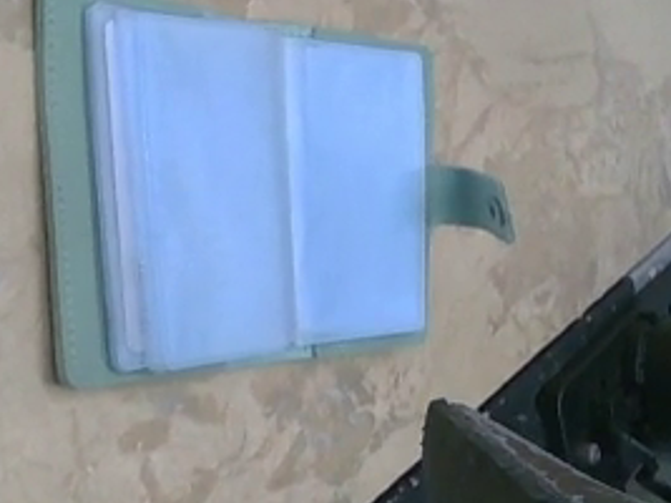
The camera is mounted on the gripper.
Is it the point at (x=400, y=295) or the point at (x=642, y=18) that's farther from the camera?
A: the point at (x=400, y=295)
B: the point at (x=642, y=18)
B
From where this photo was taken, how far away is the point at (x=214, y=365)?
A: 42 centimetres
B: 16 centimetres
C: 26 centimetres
C
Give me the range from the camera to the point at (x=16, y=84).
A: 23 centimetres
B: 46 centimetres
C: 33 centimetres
A
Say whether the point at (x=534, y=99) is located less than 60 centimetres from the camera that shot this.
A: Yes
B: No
A
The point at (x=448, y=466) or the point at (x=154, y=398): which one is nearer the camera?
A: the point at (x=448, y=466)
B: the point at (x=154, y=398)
A
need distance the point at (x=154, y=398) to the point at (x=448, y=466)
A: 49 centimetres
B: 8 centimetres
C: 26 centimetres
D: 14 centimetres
D
